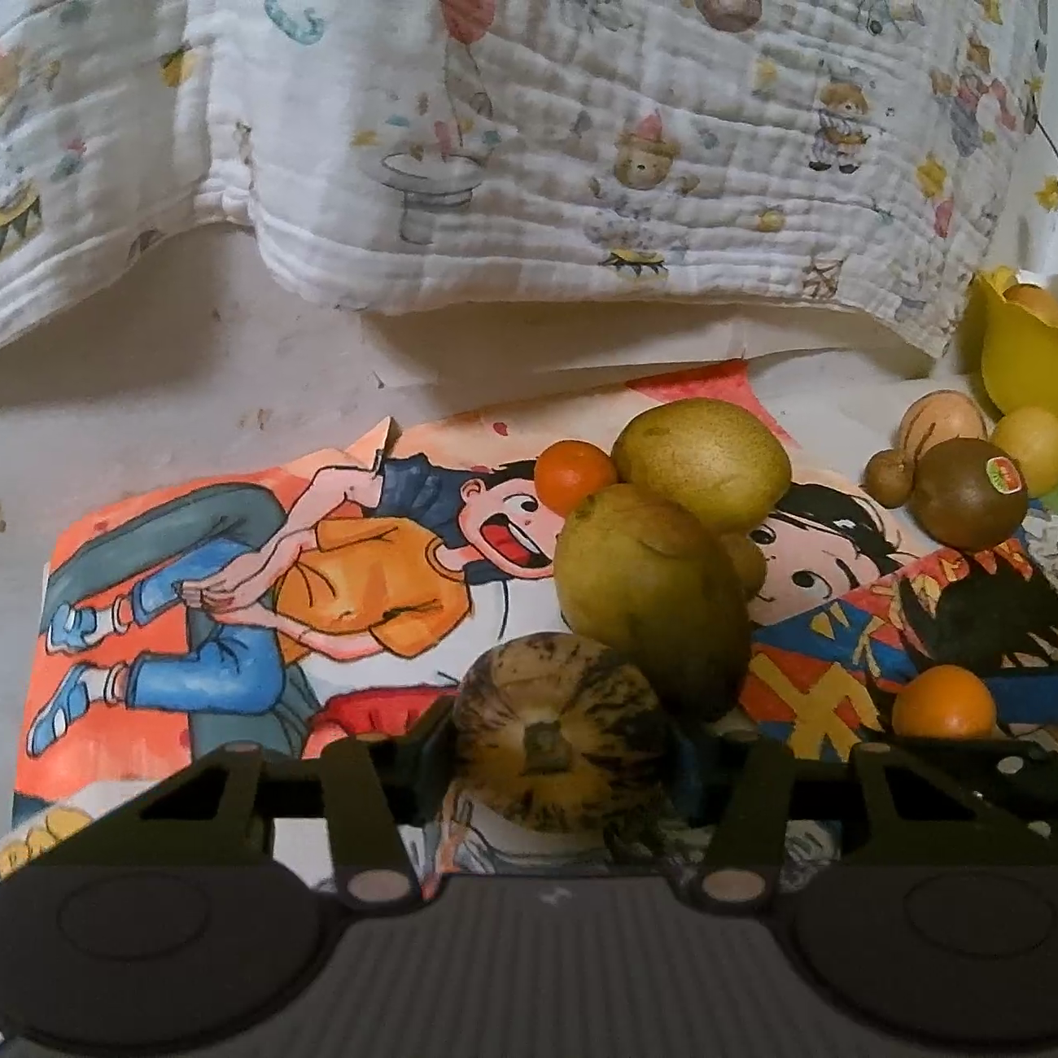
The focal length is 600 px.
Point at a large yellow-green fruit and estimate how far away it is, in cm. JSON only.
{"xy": [648, 582], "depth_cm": 15.9}
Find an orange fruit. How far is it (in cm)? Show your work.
Pixel: (571, 472)
Endpoints: (538, 494), (603, 450)
Apparent size = √((603 - 538)² + (494 - 450)²) = 78 px
True size ≈ 3.2 cm
Depth = focal length × true size / apparent size = 600 × 3.2 / 78 = 24.6 cm
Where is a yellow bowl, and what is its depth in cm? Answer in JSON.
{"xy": [1028, 354], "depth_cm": 28.9}
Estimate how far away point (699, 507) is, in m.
0.217
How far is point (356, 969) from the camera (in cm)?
4.5
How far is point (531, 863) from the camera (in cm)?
14.1
